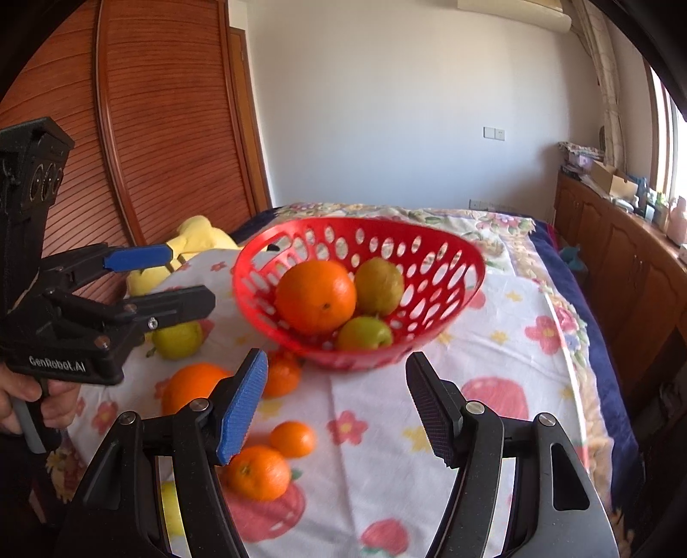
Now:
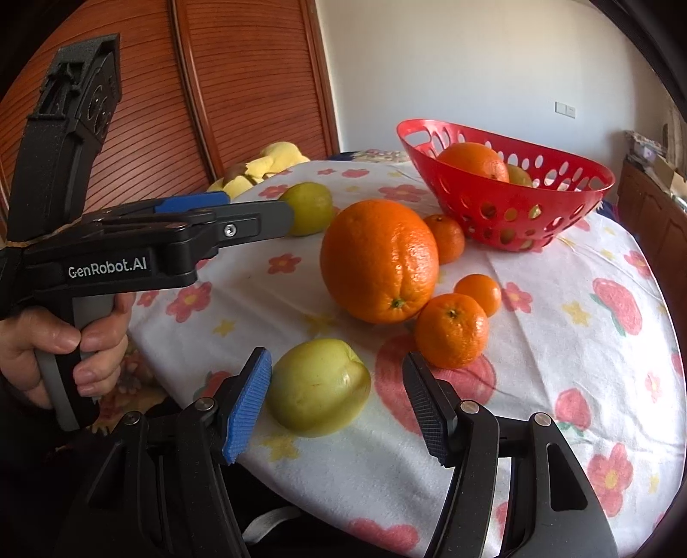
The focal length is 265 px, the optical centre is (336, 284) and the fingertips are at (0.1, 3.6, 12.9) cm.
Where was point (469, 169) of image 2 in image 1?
[296, 306]
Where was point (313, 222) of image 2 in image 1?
[179, 352]
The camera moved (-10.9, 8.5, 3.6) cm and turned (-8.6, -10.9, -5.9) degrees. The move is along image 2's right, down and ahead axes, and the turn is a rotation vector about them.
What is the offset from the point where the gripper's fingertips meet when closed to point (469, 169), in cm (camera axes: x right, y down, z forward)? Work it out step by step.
In image 1: (296, 306)
Lens distortion: too large to triangulate
Depth by eye ≈ 20.7 cm
Right of the camera ≈ 12.4 cm
Down from the camera ≈ -10.7 cm
From the fingertips = (right, down, depth) - fingertips = (12.4, -10.7, 20.7) - (0.1, 3.6, 12.9) = (12.3, -14.3, 7.8) cm
Between the fingers? no
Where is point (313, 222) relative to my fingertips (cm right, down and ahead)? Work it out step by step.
In image 1: (179, 352)
Lens distortion: too large to triangulate
Depth by eye ≈ 26.6 cm
Right of the camera ≈ -2.4 cm
Down from the camera ≈ -6.4 cm
From the fingertips = (right, down, depth) - fingertips = (-2.4, -6.4, 26.6) - (0.1, 3.6, 12.9) = (-2.5, -10.0, 13.7) cm
Between the fingers? no
